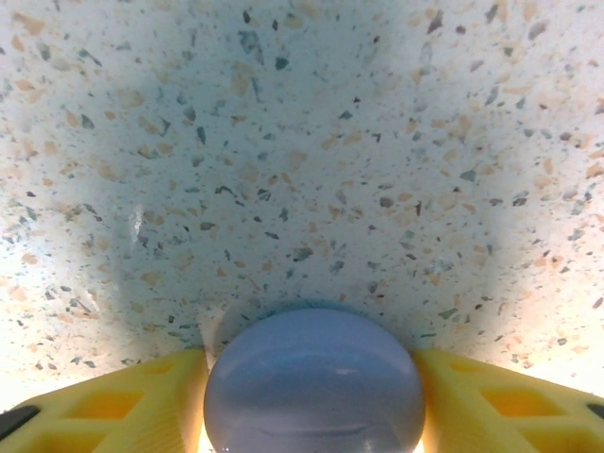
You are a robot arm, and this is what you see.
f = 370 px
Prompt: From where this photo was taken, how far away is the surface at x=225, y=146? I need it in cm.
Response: Around 6.9 cm.

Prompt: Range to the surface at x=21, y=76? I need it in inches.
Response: Around 2.5 in.

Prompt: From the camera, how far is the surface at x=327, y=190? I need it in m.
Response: Around 0.073 m.

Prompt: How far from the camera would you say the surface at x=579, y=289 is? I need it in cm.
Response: Around 8.3 cm.

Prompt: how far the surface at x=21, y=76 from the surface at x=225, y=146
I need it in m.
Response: Around 0.036 m.

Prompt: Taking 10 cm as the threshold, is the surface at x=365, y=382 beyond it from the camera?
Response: No.

